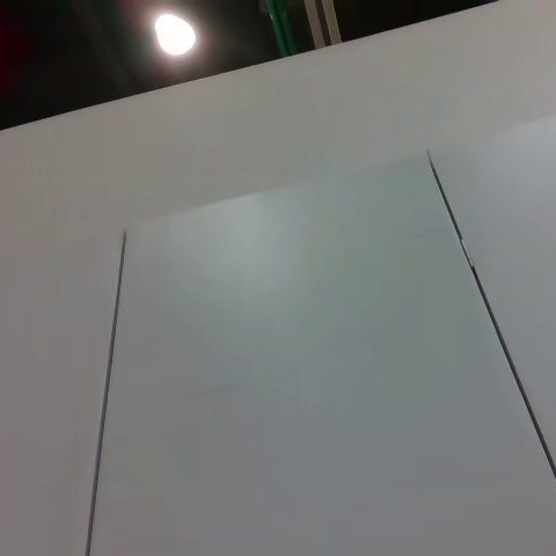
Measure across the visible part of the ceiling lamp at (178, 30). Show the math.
Physical span ≈ 14.9 cm
Edges: (158, 41), (190, 25)
Apparent span = √((190 − 158)² + (41 − 25)²) = 36 px
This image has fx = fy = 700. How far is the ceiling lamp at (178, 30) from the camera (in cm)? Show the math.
Distance from the camera = focal length × physical span / apparent span = 700 × 14.9 / 36 = 289.7 cm
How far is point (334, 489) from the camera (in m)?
0.600
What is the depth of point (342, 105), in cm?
103.8
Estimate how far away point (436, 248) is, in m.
0.785
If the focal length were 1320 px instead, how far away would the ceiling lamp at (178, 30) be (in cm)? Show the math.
Distance from the camera = focal length × physical span / apparent span = 1320 × 14.9 / 36 = 546.3 cm
